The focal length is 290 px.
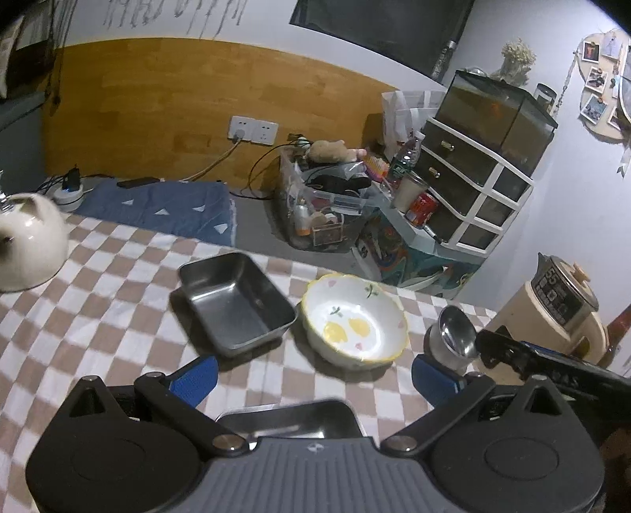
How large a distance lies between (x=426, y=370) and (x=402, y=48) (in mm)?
1203

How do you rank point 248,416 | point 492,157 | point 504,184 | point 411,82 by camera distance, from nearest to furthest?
point 248,416 < point 492,157 < point 504,184 < point 411,82

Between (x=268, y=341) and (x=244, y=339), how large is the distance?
0.094ft

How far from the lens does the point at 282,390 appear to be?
0.979ft

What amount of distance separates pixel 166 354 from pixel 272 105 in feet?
2.946

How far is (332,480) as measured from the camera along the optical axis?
4.9 cm

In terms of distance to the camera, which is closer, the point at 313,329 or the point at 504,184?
the point at 313,329

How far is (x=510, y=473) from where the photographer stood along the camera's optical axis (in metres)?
0.041

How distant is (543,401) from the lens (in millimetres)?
71

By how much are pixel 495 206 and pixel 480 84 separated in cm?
35.4

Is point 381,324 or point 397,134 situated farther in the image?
point 397,134

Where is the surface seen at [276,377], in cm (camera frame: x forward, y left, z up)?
(30.6, 4.1, -9.7)

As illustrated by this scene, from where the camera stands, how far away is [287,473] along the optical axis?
51 mm

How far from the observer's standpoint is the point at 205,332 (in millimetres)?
321

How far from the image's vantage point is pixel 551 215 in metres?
0.577

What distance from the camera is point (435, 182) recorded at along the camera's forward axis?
728mm

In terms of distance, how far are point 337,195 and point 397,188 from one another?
18.9 cm

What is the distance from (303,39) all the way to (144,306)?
94.1 cm

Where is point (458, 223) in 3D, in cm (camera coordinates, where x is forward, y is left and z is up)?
(67.0, -36.5, 16.5)

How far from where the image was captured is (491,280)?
2.555 feet

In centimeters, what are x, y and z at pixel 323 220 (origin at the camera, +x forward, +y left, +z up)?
(81.9, -2.5, 19.0)

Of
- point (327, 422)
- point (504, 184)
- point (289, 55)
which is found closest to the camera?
point (327, 422)

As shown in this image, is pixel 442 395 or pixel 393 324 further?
pixel 393 324
